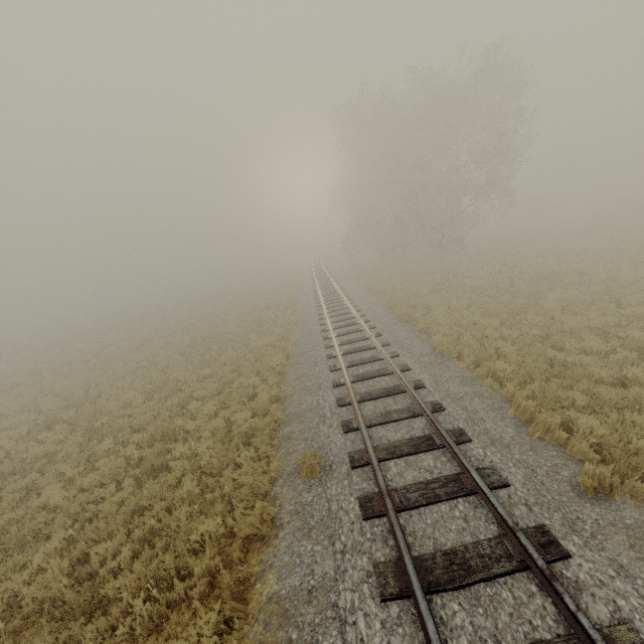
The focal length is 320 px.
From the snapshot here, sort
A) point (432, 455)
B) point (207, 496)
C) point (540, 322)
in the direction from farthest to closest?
point (540, 322), point (207, 496), point (432, 455)

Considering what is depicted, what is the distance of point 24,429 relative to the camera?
1258 cm

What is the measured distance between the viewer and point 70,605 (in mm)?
5219

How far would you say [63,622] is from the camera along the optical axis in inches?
202

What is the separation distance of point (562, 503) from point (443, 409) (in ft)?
9.50

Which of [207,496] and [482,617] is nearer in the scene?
[482,617]

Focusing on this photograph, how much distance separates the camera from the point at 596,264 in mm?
18781

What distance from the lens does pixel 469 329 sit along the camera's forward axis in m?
12.8

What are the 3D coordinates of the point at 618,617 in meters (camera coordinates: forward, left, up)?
(3.48, -3.21, -3.20)

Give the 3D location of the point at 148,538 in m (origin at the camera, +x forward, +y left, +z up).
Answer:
(6.75, 3.64, -4.55)

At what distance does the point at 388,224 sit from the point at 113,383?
91.0 ft

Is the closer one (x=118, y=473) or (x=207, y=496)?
(x=207, y=496)

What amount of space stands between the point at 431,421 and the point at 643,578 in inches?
148

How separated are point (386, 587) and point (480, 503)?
2.00 metres

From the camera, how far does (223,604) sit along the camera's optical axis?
489cm

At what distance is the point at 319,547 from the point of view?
5.16 metres

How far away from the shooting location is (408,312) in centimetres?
1548

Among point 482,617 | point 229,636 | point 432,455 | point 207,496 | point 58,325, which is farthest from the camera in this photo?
point 58,325

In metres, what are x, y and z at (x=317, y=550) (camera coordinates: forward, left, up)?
(5.12, 0.07, -3.64)

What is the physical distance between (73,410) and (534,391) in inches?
663

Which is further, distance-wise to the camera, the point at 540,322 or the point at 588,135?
the point at 588,135
